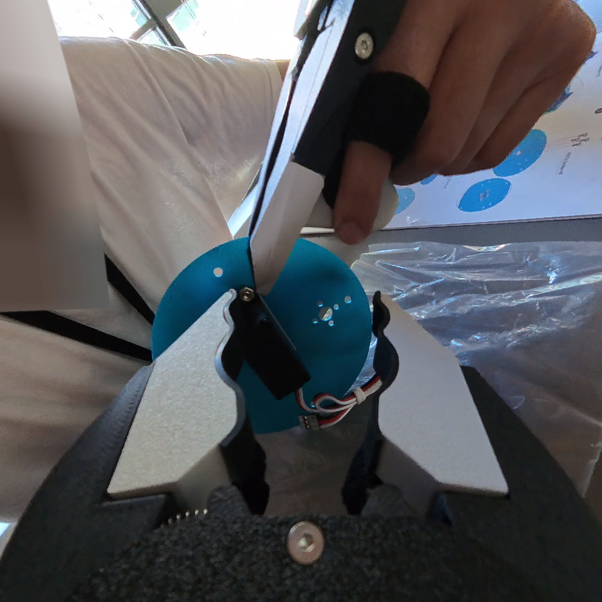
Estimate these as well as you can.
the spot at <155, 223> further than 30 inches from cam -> No
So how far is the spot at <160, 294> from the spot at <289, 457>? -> Around 10.0 inches
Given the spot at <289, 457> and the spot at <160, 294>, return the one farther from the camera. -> The spot at <160, 294>
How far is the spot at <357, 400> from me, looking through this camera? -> Around 6.4 inches
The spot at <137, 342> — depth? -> Around 13.5 inches
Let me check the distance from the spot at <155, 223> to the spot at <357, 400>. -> Around 11.9 inches
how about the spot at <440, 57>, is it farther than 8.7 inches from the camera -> No
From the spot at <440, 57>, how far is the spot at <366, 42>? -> Around 1.4 inches
